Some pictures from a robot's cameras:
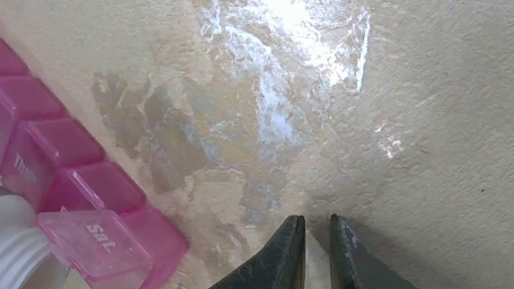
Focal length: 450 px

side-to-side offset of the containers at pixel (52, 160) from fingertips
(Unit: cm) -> left: 10.4
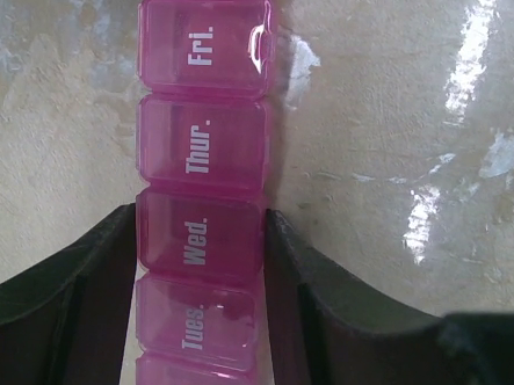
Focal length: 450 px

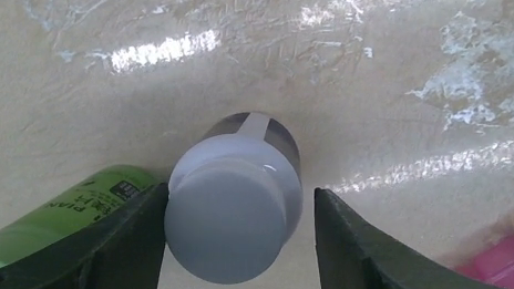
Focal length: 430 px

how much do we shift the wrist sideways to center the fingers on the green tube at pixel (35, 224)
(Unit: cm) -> left: 7.1
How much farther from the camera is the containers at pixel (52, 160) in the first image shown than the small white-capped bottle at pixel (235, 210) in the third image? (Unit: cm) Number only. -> 4.1
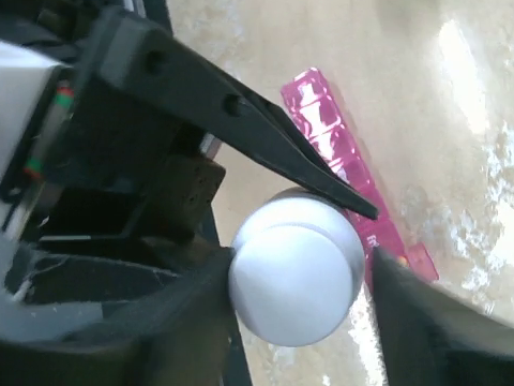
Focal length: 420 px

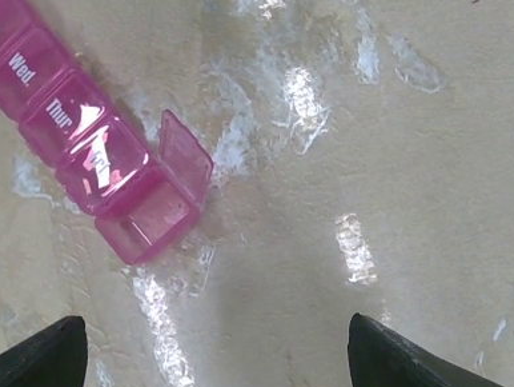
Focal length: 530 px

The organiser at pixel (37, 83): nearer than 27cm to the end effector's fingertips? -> Yes.
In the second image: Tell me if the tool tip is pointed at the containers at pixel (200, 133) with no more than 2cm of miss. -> No.
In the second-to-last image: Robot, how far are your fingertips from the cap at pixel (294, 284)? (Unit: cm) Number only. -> 2.1
